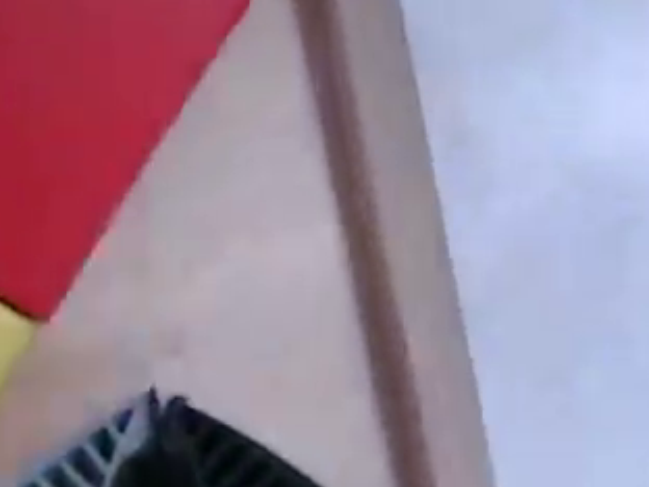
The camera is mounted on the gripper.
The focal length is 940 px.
Question: What's the spatial distance between the surface at column 533, row 298 and the surface at column 335, row 38, in inches? No need to be exact.
Answer: They're about 2 inches apart.

Question: What's the spatial distance between the surface at column 223, row 448 and the surface at column 223, row 313, in inches? No need to be exact.
Answer: They're about 1 inch apart.

Question: What's the spatial distance between the surface at column 248, row 38 and the surface at column 533, row 288, in inches? No need to be exact.
Answer: They're about 2 inches apart.

Question: How far into the scene is the surface at column 533, row 298, counting from the camera, in inches? No need to be exact.
Answer: I'd say 6 inches.

Question: What's the camera depth reading for the surface at column 248, row 38, in inches? No need to be exact.
Answer: It's roughly 5 inches from the lens.

Question: What's the range from the camera to the surface at column 533, row 288, in inches? No need to be exact.
Answer: Depth: 6 inches.

Question: i need the depth for the surface at column 57, row 184
I need it in inches. No need to be exact.
Answer: Maybe 5 inches.

Question: Of the two, the surface at column 335, row 38 and the surface at column 223, row 448, which is closest to the camera?
Answer: The nearer one is the surface at column 223, row 448.

